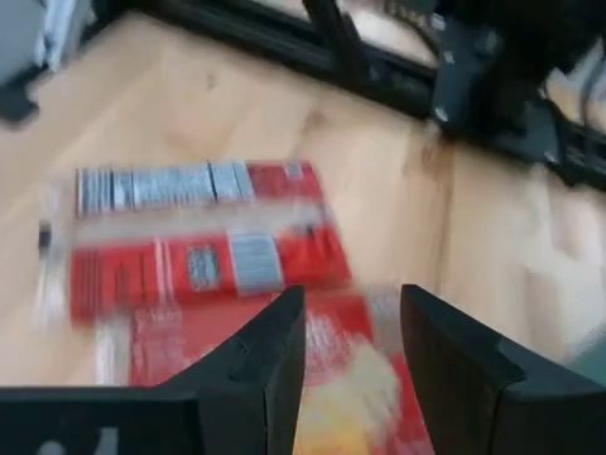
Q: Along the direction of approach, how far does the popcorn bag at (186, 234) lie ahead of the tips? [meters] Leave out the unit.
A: 0.141
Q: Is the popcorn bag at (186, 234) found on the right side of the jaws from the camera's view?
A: no
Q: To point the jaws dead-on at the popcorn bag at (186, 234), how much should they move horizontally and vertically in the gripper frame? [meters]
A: 0.094 to the left, 0.037 down
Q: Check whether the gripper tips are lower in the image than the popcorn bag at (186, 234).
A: yes
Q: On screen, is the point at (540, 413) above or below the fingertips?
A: below
